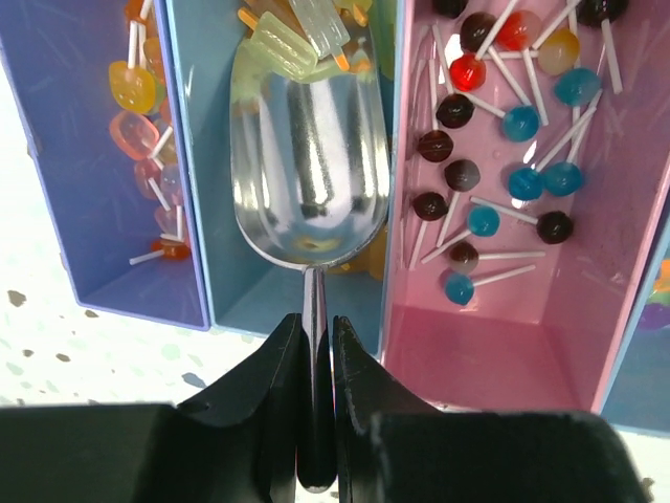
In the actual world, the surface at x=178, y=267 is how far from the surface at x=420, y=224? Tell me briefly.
13.5 cm
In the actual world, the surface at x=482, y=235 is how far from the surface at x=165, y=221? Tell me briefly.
17.5 cm
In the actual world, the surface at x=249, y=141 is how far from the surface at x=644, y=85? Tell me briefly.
13.5 cm
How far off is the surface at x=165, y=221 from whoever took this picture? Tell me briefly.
It's 23.8 cm away.
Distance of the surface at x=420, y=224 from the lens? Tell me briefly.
The surface at x=420, y=224 sits about 19.5 cm away.
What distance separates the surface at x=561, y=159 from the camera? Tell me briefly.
The depth is 16.9 cm.
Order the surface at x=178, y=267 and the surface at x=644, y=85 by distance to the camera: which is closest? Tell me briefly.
the surface at x=644, y=85
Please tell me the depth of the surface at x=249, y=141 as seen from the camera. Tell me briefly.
That's 15.6 cm.
